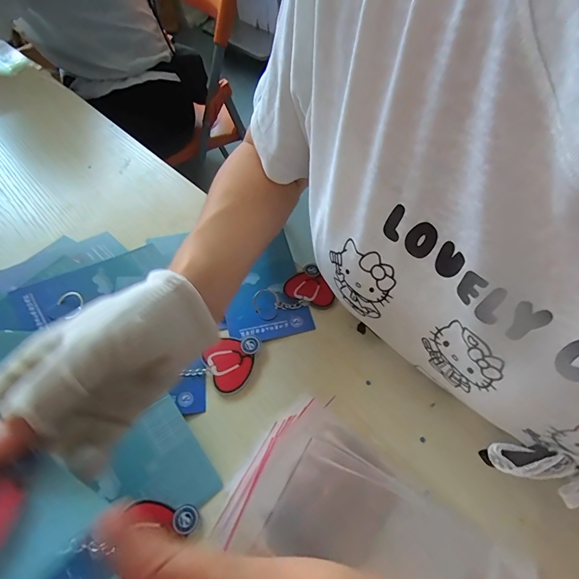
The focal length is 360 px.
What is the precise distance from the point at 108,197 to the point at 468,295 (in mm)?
447

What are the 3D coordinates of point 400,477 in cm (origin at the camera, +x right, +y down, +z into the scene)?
(8.2, 13.9, 26.1)

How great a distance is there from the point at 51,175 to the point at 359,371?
493 mm

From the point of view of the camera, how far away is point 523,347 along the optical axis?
18.1 centimetres

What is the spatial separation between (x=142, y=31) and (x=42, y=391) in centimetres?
100.1

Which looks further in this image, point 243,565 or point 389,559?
point 389,559

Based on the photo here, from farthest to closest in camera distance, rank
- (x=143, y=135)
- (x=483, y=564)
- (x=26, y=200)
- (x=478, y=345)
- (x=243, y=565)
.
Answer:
(x=143, y=135) → (x=26, y=200) → (x=483, y=564) → (x=478, y=345) → (x=243, y=565)

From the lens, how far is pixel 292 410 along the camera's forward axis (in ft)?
0.946

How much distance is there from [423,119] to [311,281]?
206 millimetres

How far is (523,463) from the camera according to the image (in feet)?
0.642

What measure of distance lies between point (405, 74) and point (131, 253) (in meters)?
0.305

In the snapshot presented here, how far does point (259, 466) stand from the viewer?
10.41 inches

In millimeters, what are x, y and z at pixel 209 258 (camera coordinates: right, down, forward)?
(-54, -21, 243)

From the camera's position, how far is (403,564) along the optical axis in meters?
0.227

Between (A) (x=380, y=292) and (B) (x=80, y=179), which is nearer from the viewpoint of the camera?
(A) (x=380, y=292)

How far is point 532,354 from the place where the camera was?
17.9 centimetres

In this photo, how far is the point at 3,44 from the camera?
800 millimetres

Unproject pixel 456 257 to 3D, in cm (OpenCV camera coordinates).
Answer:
(8.8, -1.6, 18.7)

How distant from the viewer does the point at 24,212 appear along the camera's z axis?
0.451m

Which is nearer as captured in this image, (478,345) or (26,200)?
(478,345)

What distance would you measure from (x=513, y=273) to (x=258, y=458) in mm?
211

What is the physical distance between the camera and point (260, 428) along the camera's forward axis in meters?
0.282

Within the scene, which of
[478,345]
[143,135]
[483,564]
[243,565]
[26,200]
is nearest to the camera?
[243,565]
